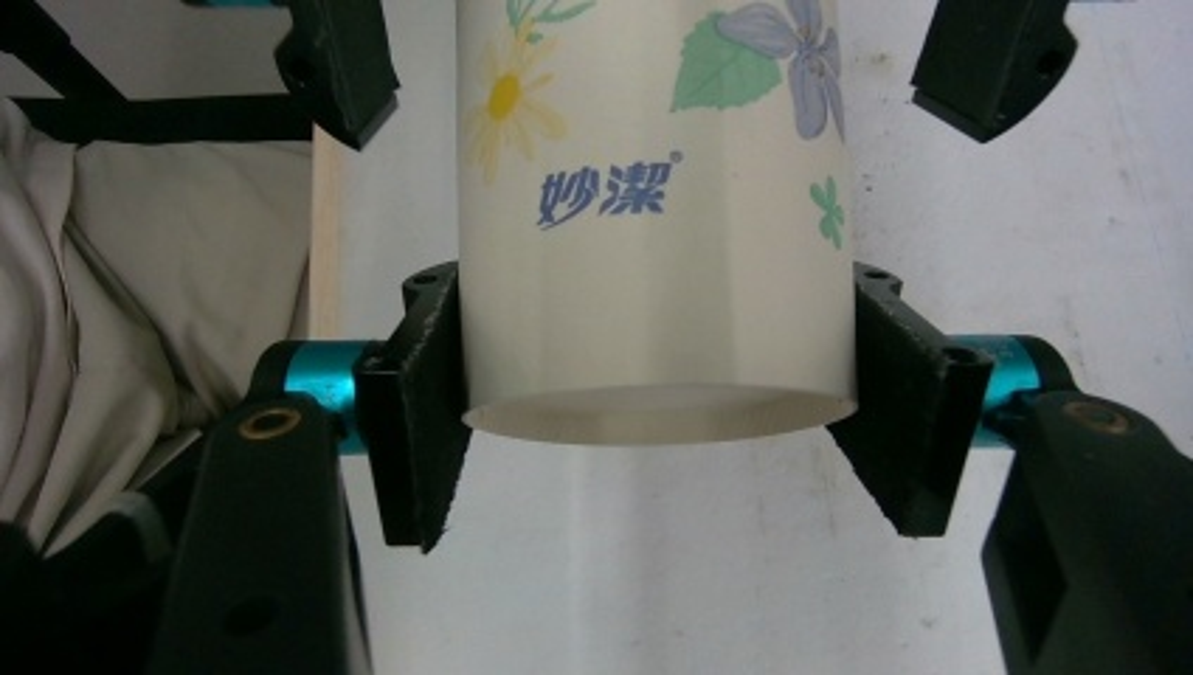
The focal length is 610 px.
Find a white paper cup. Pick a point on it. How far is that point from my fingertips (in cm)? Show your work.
Where the fingertips would meet: at (643, 383), depth ~ 11.2 cm
White paper cup: at (656, 260), depth ~ 6.7 cm
Ahead = object depth - fingertip depth = 6.7 - 11.2 = -4.5 cm
Right of the fingertips ~ -0.2 cm
Down from the fingertips ~ -1.7 cm
Total distance = sqrt(ahead**2 + right**2 + down**2) = sqrt((-4.5)**2 + (-0.2)**2 + (-1.7)**2) = 4.8 cm
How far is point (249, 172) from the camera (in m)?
0.36
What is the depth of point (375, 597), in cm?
20.2
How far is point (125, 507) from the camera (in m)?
0.07
